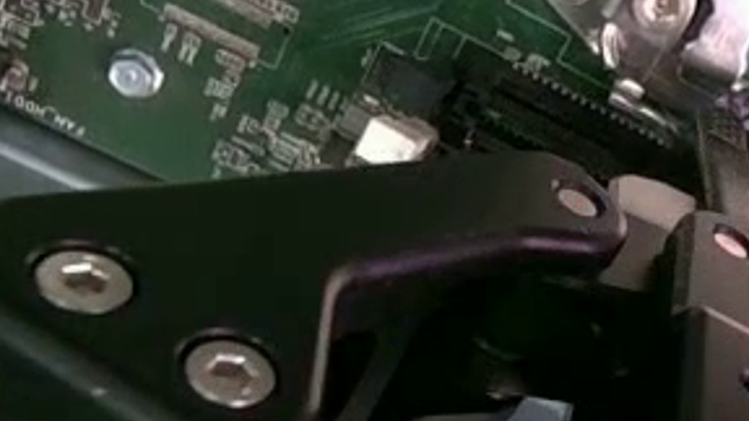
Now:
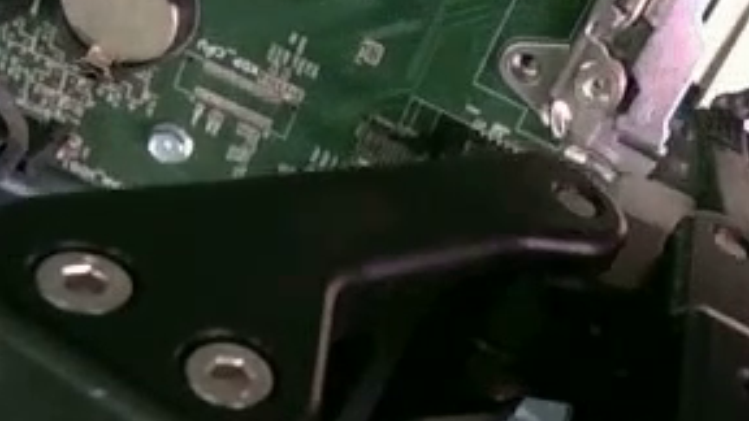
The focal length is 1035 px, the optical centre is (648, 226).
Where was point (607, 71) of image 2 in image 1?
out of view
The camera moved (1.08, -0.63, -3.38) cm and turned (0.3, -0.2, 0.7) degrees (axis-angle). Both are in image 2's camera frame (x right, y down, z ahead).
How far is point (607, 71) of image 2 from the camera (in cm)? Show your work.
In image 1: out of view, so can't triangulate
Depth ≈ 17.8 cm
